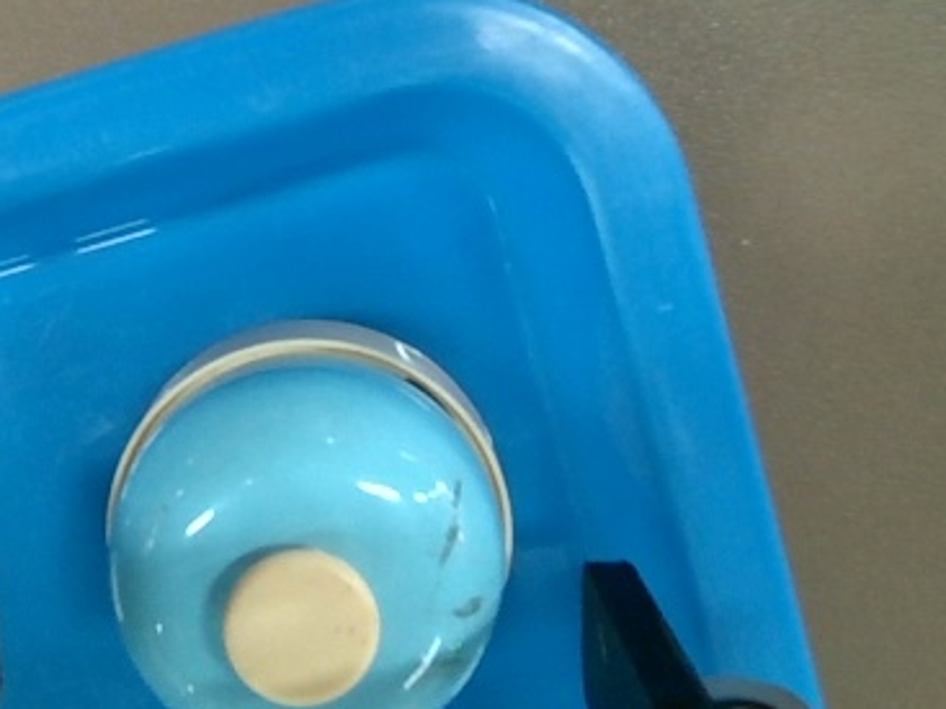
In this wrist-cam shot, is the blue tray near (656,192) right of the fingers? Yes
I'm teleoperating. How do I nudge the gripper in its own frame to get to the light blue bell near (310,540)? I need it in cm. Go 0.5 centimetres right, 2.2 centimetres up and 3.2 centimetres back.
What depth does the camera see the blue tray near (656,192) at? I need it in cm. Roughly 13.2 centimetres from the viewpoint.
